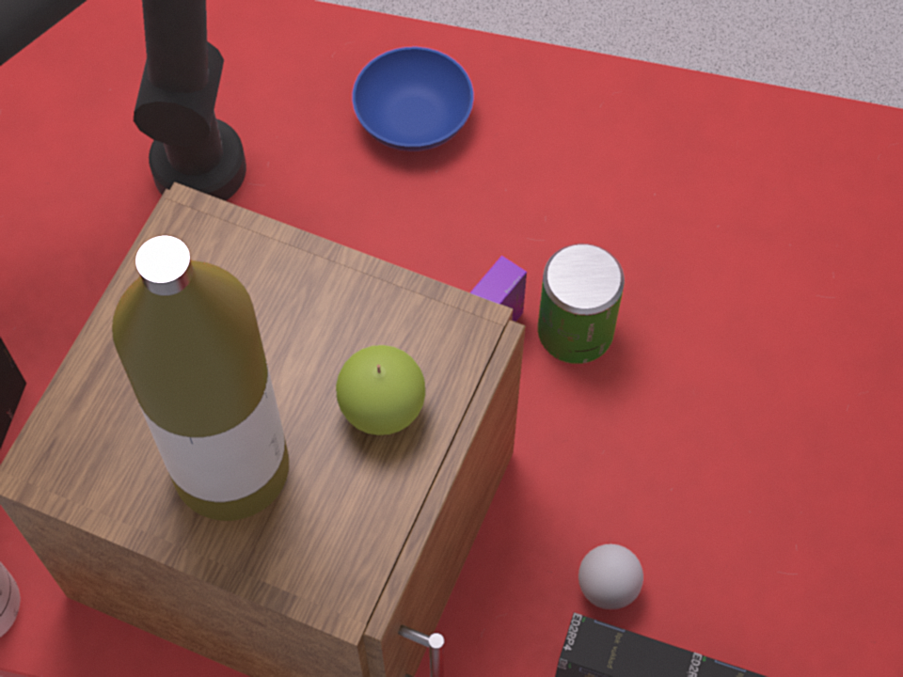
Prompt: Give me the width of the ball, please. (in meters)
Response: 0.06

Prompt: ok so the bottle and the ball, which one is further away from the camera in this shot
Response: ball

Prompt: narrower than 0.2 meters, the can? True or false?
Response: True

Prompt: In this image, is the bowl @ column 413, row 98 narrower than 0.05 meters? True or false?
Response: False

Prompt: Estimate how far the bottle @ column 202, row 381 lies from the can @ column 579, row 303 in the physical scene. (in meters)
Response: 0.53

